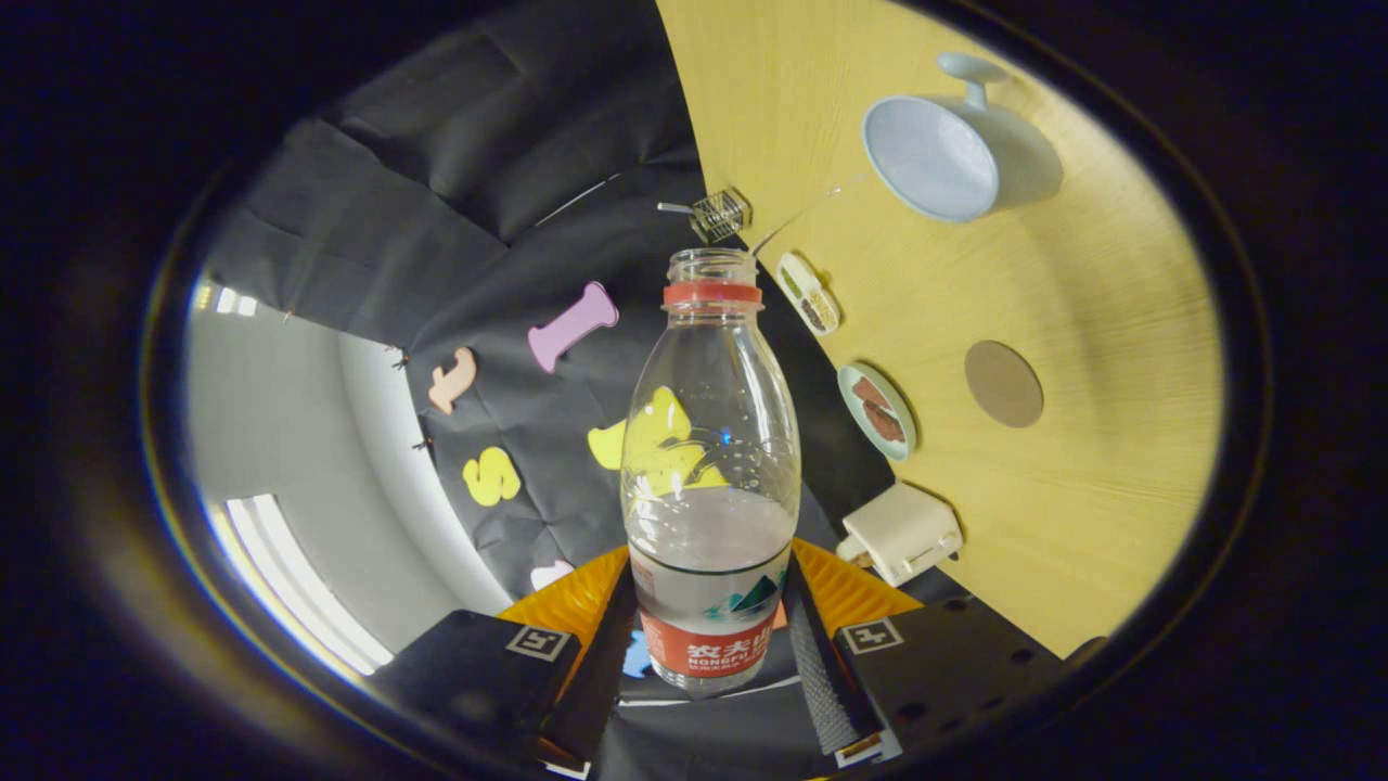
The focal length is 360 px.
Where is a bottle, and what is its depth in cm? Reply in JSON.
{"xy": [710, 443], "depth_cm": 9.6}
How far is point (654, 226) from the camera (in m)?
0.865
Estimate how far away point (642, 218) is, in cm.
87.3
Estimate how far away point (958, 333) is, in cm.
28.4
